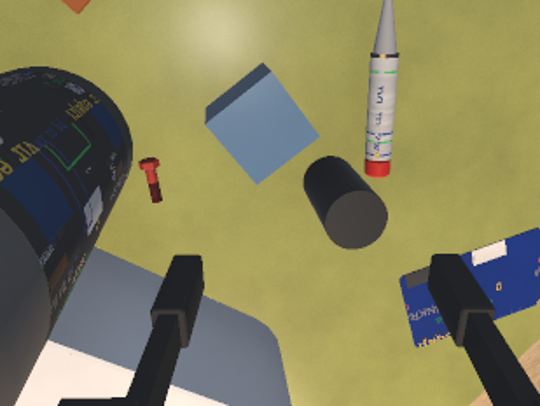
[INFO] the cylinder at (345,203) observed depth (millimeters): 175
[INFO] 3D dist the cube at (259,123) to the bolt at (152,177) (millimeters): 60
[INFO] est. distance the marker at (381,93) to the cylinder at (345,203) (millimeters): 56
[INFO] camera depth of the card at (498,273) (millimeters): 256
[INFO] camera-to-marker at (381,93) distance (millimeters): 194
[INFO] lens-to-point (215,65) distance (millimeters): 192
[INFO] lens-to-point (465,114) distance (millimeters): 216
